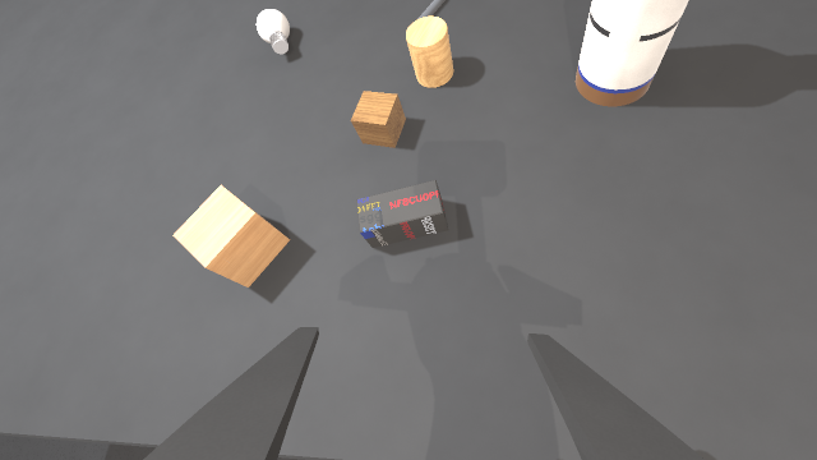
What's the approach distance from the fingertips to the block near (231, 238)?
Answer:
15 centimeters
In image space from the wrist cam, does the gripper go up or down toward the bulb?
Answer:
up
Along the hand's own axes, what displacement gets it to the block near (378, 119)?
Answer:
left: 3 centimeters / up: 6 centimeters / forward: 22 centimeters
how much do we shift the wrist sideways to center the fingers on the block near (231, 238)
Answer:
left: 13 centimeters
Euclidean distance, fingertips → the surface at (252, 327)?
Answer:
22 centimeters
